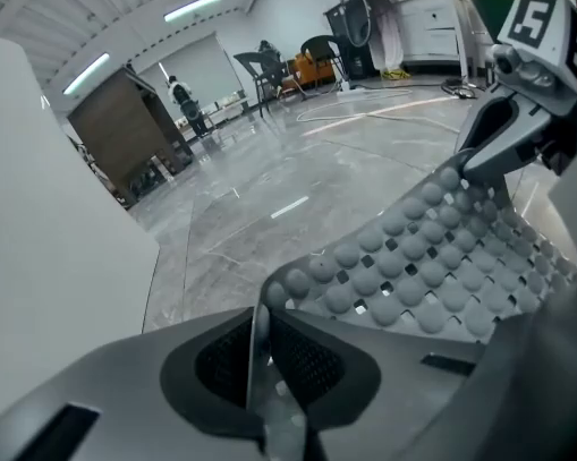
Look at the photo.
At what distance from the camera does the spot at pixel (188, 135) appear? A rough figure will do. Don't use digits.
Three hundred thirty-three centimetres.
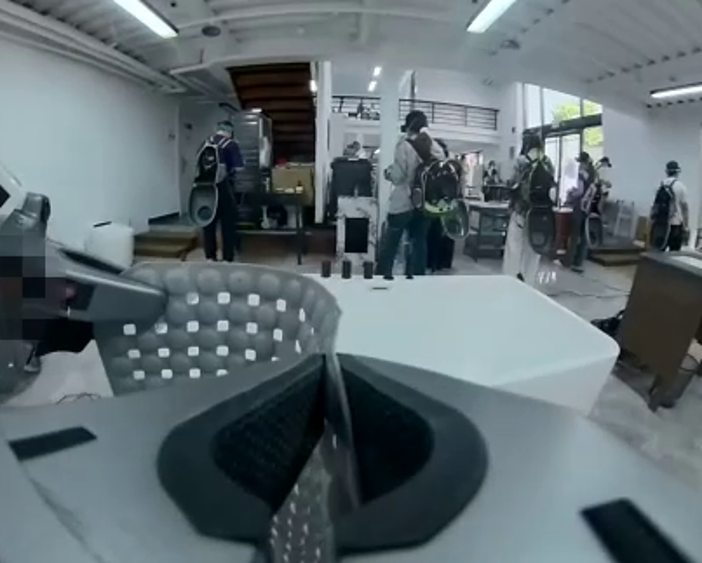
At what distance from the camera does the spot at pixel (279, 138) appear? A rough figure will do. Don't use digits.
Three hundred forty-three centimetres.
